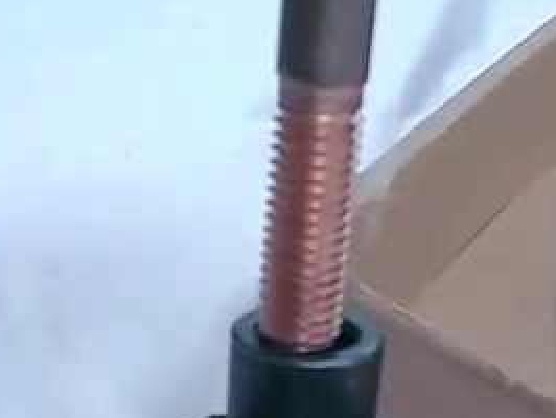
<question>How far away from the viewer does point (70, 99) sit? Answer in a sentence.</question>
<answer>The camera is 328 millimetres from point (70, 99).</answer>
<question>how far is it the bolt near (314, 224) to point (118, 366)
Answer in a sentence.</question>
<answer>That's roughly 133 millimetres.</answer>
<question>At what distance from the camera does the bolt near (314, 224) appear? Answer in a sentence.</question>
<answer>It's roughly 109 millimetres from the lens.</answer>
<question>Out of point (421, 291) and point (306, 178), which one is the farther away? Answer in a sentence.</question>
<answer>Point (421, 291) sits farther back.</answer>
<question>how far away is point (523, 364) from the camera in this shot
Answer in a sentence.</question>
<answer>The depth is 219 millimetres.</answer>
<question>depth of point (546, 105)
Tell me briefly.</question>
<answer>Around 261 millimetres.</answer>
